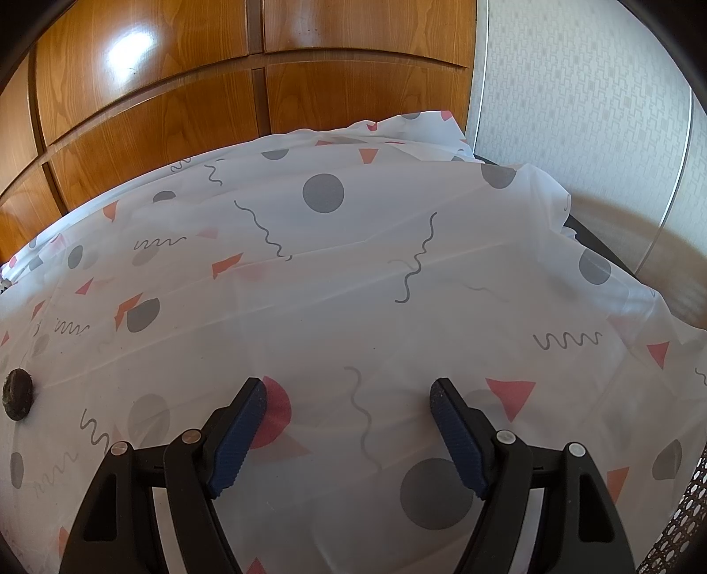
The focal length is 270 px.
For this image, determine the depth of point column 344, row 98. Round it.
The camera is 33 cm from point column 344, row 98.
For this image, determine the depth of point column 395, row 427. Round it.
The camera is 11 cm from point column 395, row 427.
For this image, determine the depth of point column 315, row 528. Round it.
The camera is 8 cm from point column 315, row 528.
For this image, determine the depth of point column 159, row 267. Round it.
The camera is 18 cm from point column 159, row 267.
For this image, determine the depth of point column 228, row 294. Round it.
The camera is 16 cm from point column 228, row 294.
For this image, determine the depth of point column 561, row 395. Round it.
The camera is 11 cm from point column 561, row 395.
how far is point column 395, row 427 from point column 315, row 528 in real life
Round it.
Best guess: 5 cm.
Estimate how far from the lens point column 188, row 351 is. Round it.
Depth: 13 cm.
